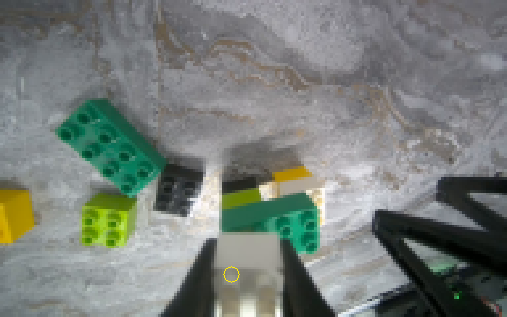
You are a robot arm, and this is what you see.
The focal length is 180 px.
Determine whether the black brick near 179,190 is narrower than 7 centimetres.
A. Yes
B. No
A.

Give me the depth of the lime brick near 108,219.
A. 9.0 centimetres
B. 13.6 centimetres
B.

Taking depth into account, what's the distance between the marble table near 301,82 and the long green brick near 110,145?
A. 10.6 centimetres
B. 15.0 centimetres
B.

